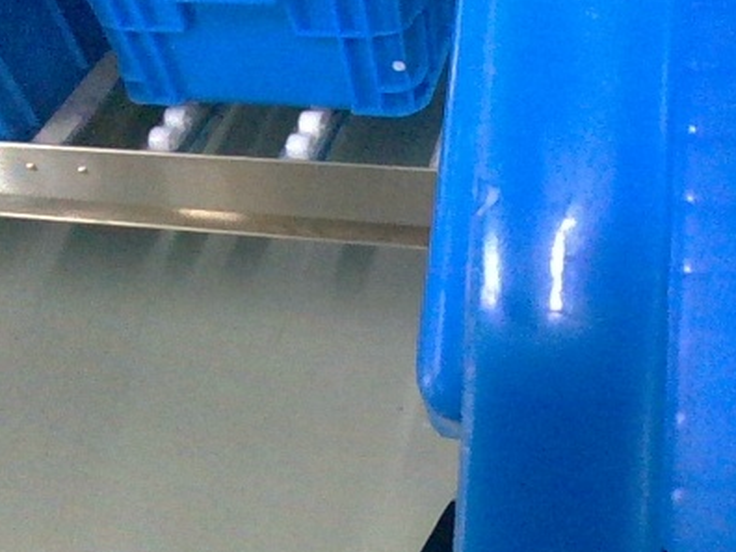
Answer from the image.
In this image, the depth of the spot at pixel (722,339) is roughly 209 mm.
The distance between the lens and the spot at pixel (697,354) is 215 mm.
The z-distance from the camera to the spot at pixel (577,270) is 65 mm.
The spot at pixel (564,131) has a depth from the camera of 68 mm.
